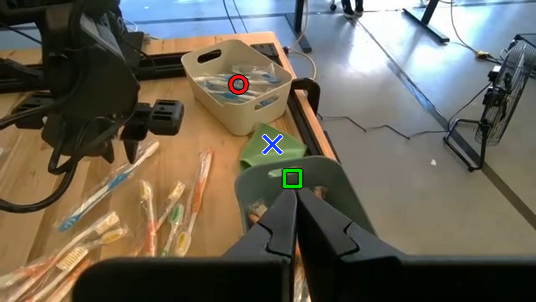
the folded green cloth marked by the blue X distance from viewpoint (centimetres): 46.7
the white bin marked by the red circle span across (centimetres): 15.2
